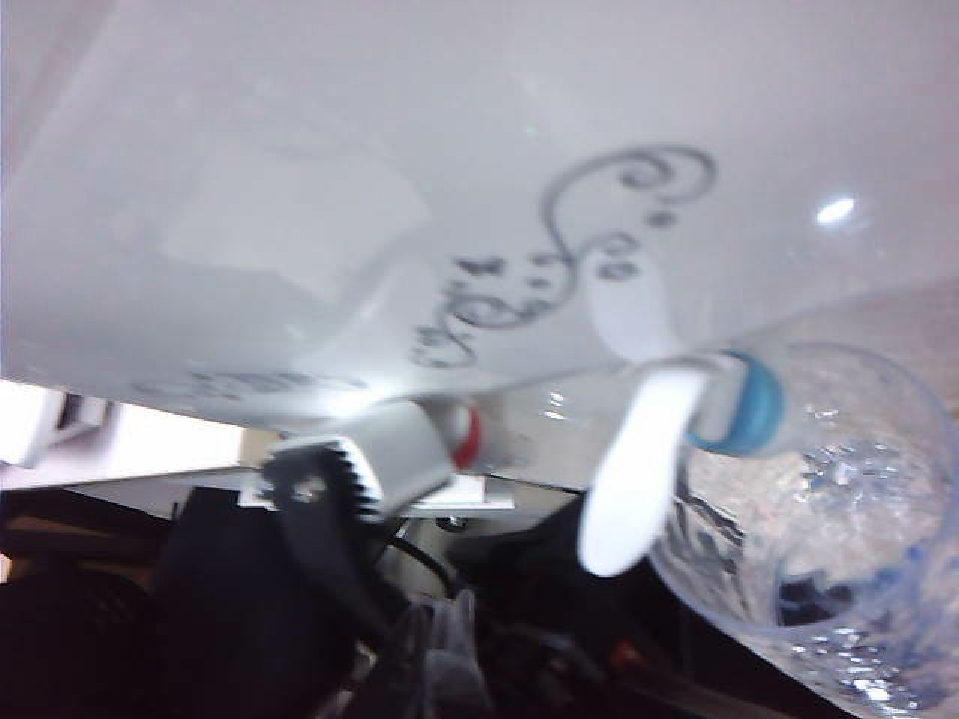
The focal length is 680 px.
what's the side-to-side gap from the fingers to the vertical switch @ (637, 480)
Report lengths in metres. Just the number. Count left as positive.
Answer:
-0.04
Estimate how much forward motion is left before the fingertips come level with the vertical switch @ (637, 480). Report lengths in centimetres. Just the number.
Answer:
5
